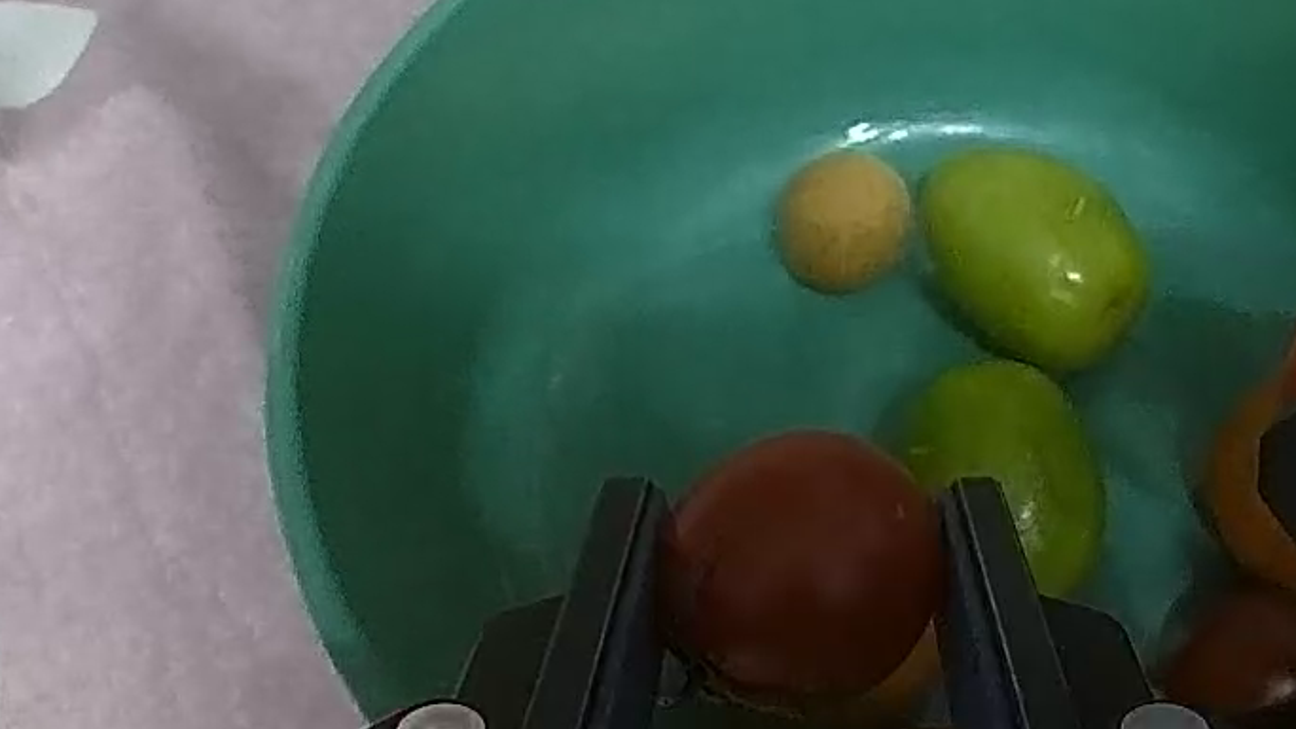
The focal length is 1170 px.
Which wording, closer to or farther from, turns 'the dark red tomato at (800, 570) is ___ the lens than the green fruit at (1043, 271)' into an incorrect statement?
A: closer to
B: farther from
B

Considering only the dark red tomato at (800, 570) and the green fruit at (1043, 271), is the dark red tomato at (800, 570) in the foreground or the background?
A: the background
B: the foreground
B

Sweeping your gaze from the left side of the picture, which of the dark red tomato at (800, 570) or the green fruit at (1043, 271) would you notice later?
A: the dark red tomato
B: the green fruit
B

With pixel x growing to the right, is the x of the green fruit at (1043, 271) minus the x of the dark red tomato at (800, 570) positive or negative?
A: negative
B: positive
B

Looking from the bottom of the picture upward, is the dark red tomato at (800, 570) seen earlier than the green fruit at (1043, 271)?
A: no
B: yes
B

